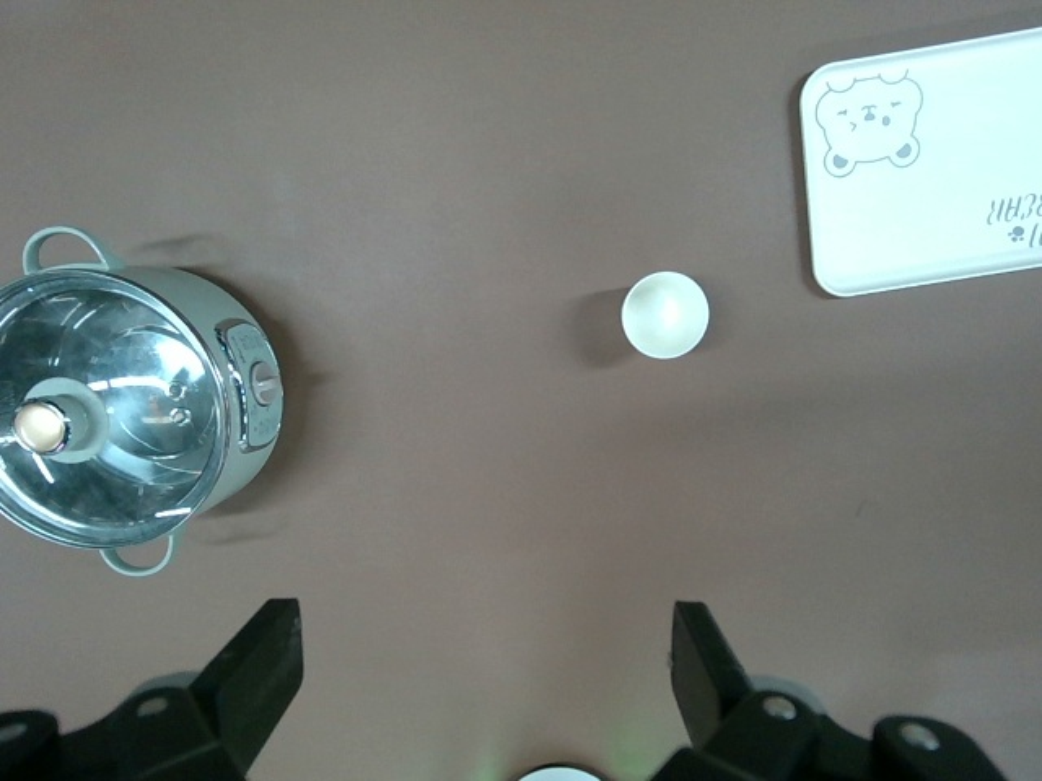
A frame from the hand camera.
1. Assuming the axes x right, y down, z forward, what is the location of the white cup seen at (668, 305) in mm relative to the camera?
136, -89, 605
